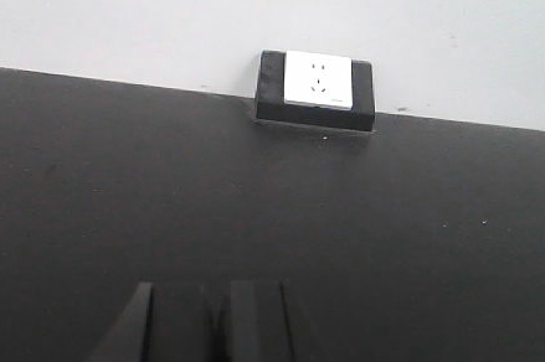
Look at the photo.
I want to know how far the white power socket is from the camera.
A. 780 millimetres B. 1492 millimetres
A
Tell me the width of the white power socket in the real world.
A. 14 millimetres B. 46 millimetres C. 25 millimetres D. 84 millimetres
D
